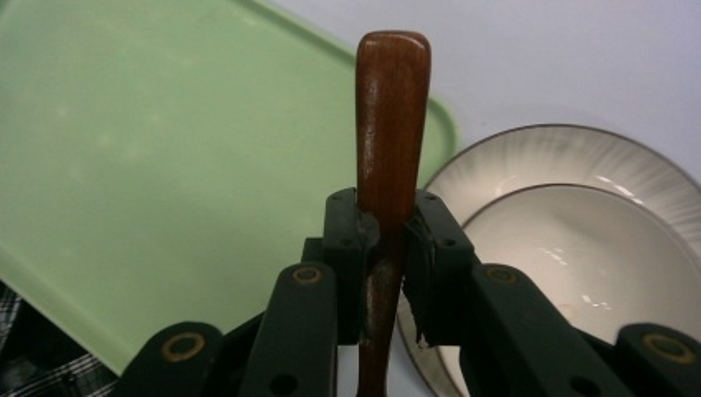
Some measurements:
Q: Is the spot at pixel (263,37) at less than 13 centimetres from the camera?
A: No.
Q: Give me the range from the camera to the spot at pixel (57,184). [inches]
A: ~10.6 inches.
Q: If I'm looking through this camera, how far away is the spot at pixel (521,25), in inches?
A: ~9.4 inches.
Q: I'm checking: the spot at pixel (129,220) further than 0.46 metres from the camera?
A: No.
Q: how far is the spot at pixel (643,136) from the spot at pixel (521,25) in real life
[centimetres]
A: ~10.5 centimetres.
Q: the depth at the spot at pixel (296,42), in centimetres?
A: ~25.5 centimetres.
